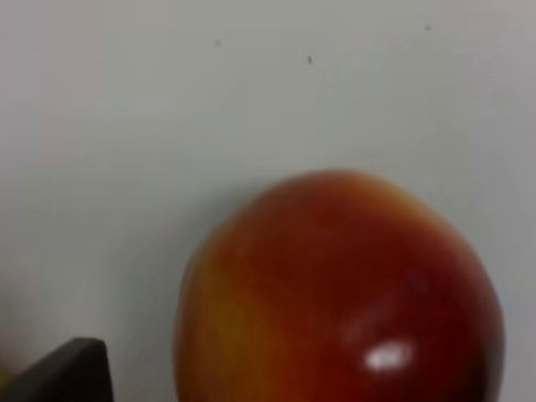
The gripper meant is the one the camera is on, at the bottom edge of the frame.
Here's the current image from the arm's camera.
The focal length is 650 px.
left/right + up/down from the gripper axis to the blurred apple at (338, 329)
Left by 0.0 inches, up by 0.7 inches
